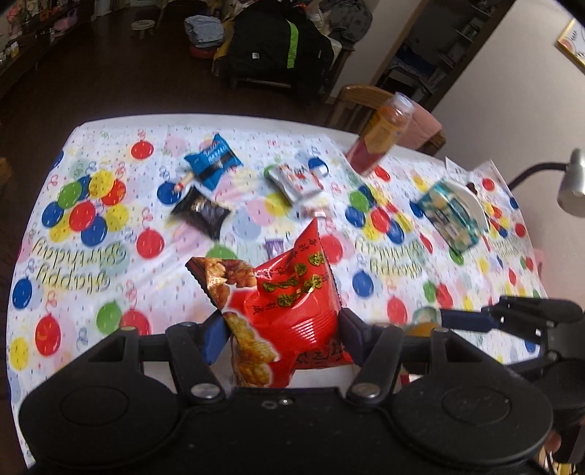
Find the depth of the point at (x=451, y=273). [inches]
19.4 inches.
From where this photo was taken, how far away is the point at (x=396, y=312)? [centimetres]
40.3 centimetres.
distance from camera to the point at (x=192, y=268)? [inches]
6.0 inches.
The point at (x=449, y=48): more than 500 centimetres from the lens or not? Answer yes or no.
No.
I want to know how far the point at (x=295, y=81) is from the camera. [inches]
66.6 inches.
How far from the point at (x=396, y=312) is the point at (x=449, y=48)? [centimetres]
379.5 centimetres.
